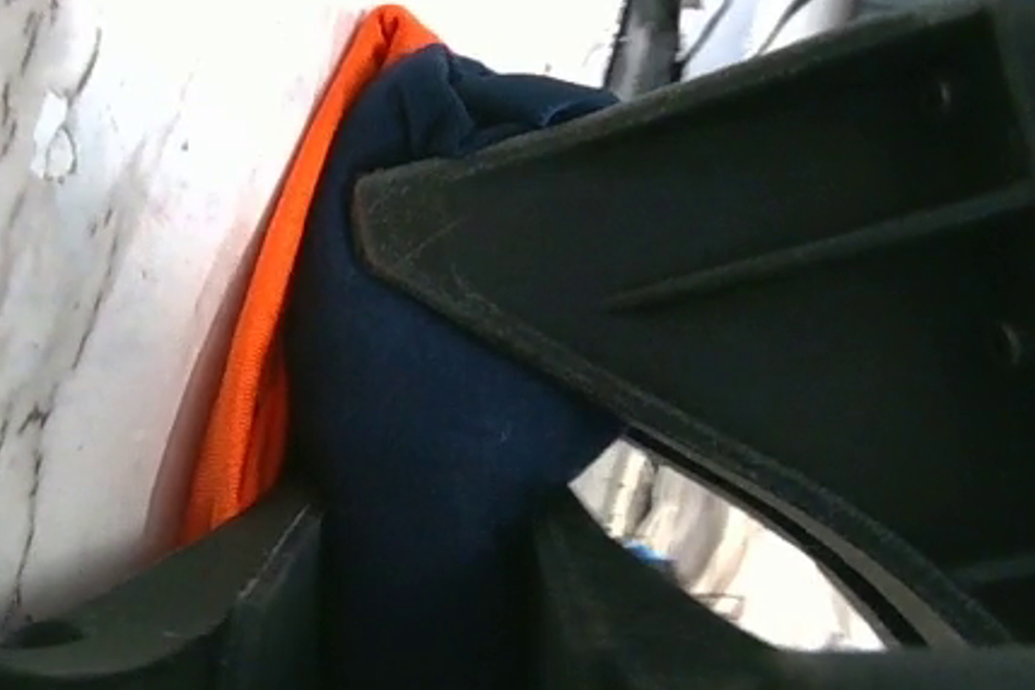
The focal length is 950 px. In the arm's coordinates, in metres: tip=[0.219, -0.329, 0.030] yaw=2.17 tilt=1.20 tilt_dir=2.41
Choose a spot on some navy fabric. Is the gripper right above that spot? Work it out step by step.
Navy fabric: at (428, 437)
Spot straight below the gripper: (424, 482)
Gap right in the picture: about -0.015 m
Gap up in the picture: about 0.024 m
Picture right, in the arm's axes = (cos(yaw), sin(yaw)) = (cos(2.17), sin(2.17)) = (-0.564, 0.826)
Picture up, in the arm's axes = (-sin(yaw), cos(yaw)) = (-0.826, -0.564)
Move = gap right * picture right + gap up * picture up = -0.015 * (-0.564, 0.826) + 0.024 * (-0.826, -0.564) = (-0.011, -0.026) m
New position = tip + move = (0.219, -0.329) + (-0.011, -0.026) = (0.208, -0.355) m
Length of the move = sqrt((-0.011)^2 + (-0.026)^2) = 0.028 m
Lined up (within 0.02 m)? 0.028 >= 0.02, so no
